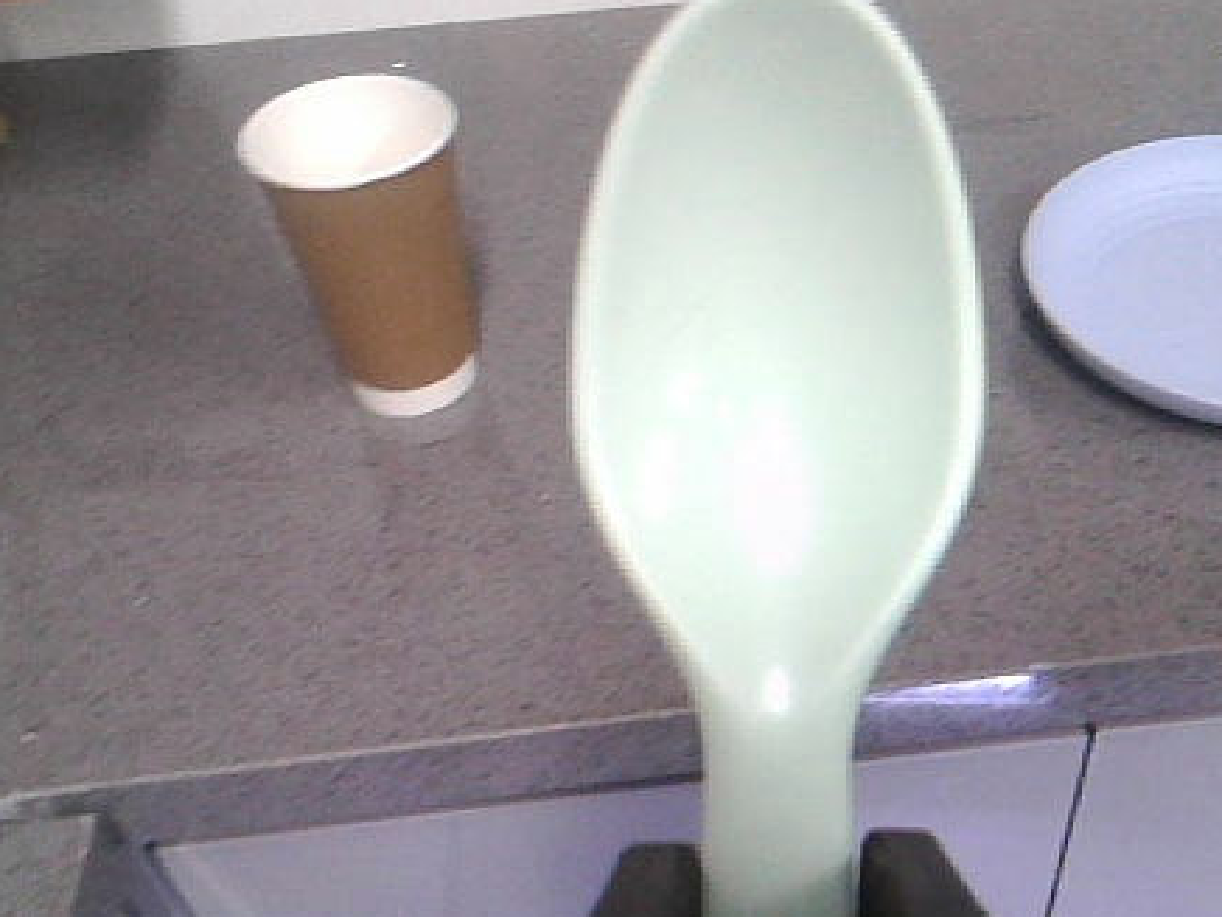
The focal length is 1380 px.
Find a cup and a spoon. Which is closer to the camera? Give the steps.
Cup: at (348, 152), depth ≈ 61.8 cm
Spoon: at (780, 304), depth ≈ 13.6 cm
Compare the depths: 13.6 < 61.8
Closer: spoon
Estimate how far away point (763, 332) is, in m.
0.136
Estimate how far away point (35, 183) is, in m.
0.806
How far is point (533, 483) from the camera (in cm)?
61.7
